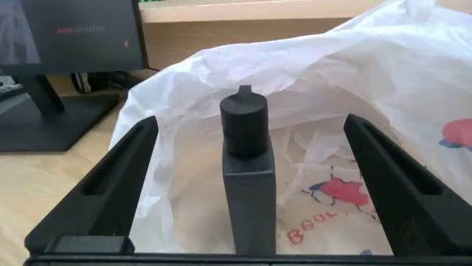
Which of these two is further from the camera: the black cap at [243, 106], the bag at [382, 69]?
The bag

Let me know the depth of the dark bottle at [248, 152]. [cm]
Approx. 15.4 centimetres

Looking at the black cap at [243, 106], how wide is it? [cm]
Approx. 2.8 centimetres

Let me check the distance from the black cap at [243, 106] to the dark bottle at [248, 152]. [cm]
Approx. 2.9 centimetres

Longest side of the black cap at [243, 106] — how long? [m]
Approx. 0.051 metres

